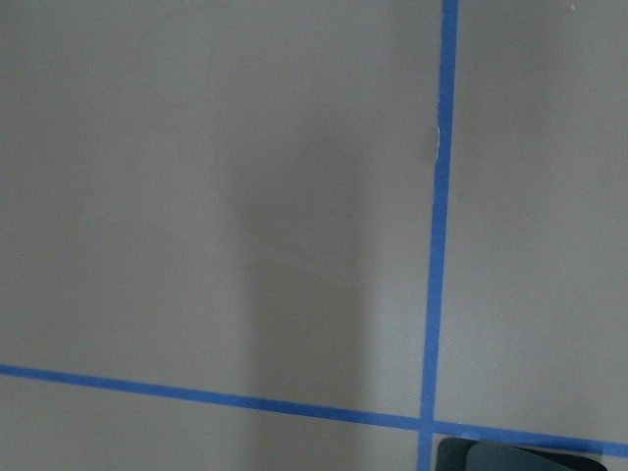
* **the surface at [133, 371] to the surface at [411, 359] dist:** 23 cm
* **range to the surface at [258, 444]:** 37 cm
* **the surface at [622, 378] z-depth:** 30 cm
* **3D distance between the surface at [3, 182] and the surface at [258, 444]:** 31 cm
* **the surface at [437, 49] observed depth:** 30 cm
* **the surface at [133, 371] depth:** 39 cm
